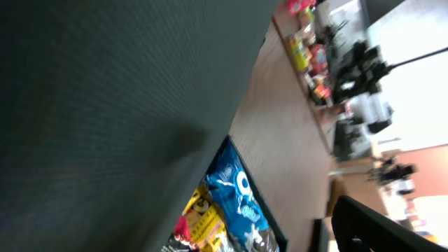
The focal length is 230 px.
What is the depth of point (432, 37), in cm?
248.8
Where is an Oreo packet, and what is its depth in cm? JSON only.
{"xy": [227, 182], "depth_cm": 22.1}
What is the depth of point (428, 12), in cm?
242.3
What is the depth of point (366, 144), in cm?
338.1
